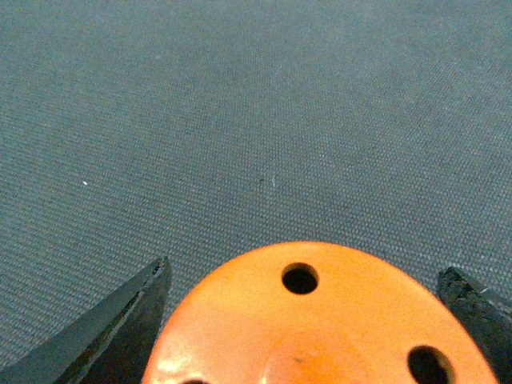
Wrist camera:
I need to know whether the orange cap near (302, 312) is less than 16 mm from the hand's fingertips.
No.
